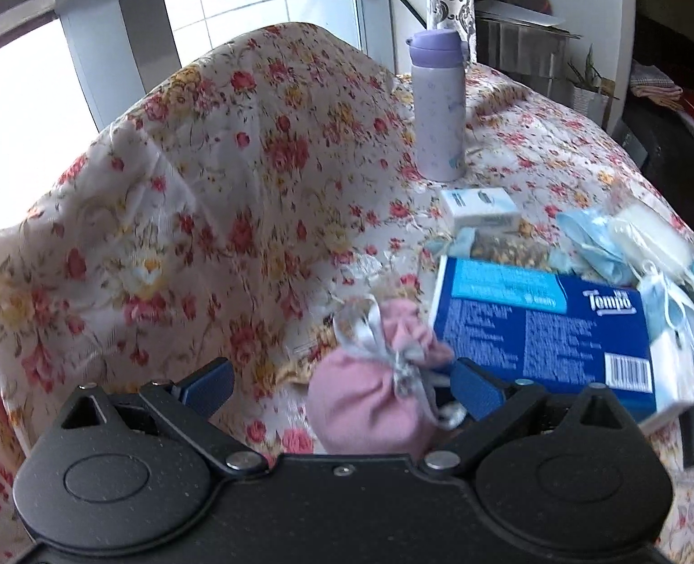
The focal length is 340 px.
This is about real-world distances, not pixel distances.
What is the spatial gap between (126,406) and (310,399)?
0.107 meters

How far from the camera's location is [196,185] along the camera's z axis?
19.1cm

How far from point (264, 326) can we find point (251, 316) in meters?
0.015

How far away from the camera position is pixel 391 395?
14.5 centimetres

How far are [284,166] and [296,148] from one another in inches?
0.91

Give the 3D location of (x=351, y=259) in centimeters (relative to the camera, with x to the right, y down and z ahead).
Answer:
(0.4, -2.1, 30.7)

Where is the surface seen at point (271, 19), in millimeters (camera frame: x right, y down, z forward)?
(-602, -2106, 2055)

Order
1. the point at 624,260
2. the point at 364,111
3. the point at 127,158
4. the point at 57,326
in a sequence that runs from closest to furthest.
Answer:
the point at 57,326 < the point at 127,158 < the point at 624,260 < the point at 364,111

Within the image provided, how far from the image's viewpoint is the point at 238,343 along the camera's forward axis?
224mm

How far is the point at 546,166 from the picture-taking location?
37.9cm

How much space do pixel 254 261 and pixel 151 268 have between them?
0.080 meters

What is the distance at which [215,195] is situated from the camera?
20.1cm

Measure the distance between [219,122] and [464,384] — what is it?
226 mm

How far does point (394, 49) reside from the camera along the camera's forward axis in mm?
1082

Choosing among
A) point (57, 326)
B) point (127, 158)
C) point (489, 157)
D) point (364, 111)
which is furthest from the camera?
point (489, 157)

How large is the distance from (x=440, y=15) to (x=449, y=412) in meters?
1.015

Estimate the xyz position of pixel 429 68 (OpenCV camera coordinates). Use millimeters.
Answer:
(85, -219, 290)

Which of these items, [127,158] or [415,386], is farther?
[127,158]

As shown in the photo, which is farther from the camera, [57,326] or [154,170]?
[154,170]

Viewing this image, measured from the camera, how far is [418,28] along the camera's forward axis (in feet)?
3.170

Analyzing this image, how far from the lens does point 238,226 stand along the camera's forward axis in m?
0.216

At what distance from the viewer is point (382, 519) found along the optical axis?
4.4 cm

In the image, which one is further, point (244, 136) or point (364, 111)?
point (364, 111)
